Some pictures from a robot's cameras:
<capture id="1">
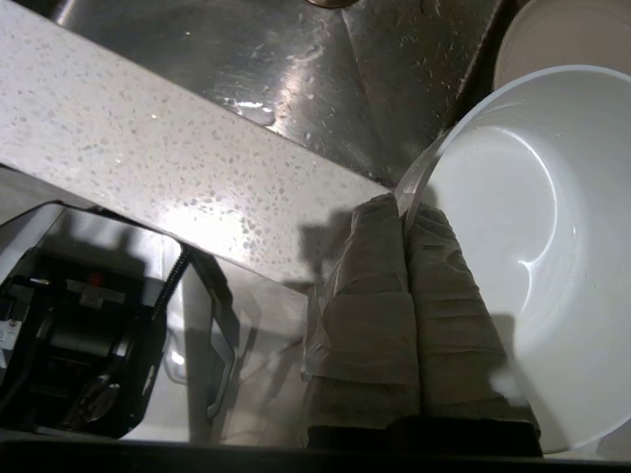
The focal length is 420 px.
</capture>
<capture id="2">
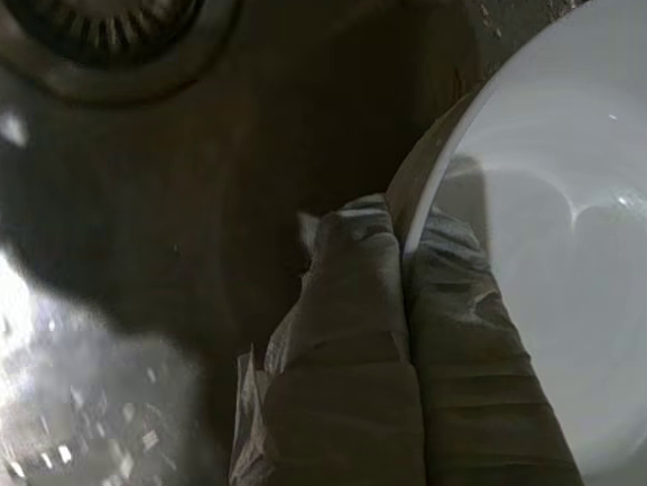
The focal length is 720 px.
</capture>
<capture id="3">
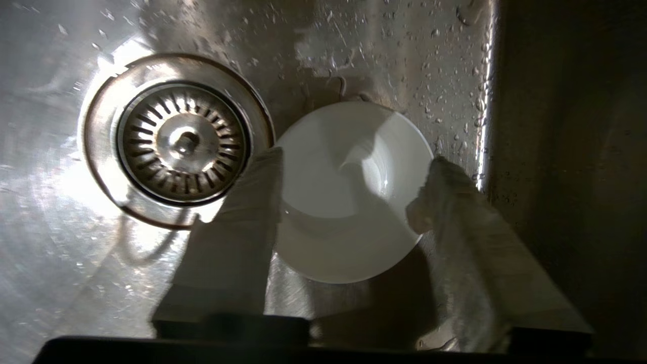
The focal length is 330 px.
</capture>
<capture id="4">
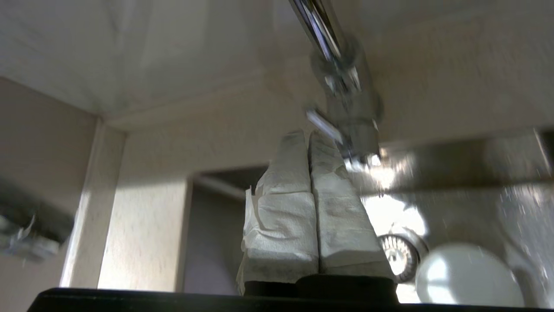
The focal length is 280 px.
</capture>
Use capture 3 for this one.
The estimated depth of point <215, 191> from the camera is 9.3 inches.
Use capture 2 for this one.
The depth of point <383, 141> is 13.6 inches.
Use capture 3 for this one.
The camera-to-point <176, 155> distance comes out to 8.9 inches.
